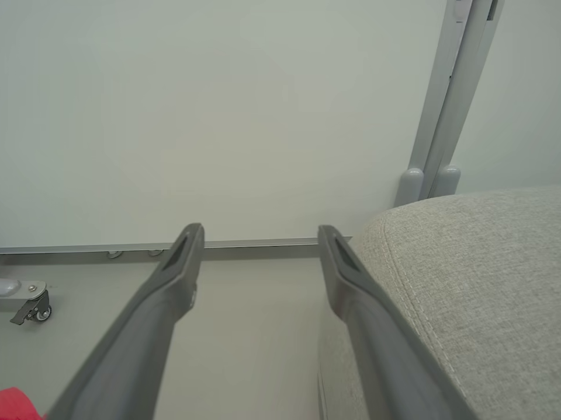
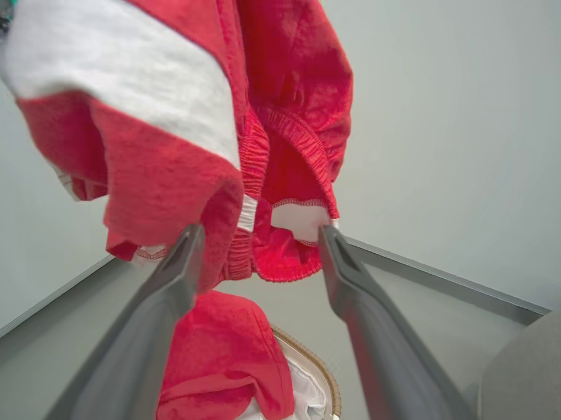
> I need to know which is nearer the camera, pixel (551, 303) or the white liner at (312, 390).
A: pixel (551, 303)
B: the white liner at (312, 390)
B
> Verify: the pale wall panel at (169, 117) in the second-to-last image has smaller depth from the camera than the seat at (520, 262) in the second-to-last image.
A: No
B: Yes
A
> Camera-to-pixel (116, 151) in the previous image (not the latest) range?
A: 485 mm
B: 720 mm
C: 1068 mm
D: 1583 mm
A
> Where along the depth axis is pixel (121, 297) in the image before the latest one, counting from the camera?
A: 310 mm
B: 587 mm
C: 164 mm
B
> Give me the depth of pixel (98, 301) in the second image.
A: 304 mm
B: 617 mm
B
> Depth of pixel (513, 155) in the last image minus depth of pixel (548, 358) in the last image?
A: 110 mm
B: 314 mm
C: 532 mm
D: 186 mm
D
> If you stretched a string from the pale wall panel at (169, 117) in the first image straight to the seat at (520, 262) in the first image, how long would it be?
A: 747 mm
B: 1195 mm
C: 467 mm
C
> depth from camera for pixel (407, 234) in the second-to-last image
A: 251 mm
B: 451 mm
A
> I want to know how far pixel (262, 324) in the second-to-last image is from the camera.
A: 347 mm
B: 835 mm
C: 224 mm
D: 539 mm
D
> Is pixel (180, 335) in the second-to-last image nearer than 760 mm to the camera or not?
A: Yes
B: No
A
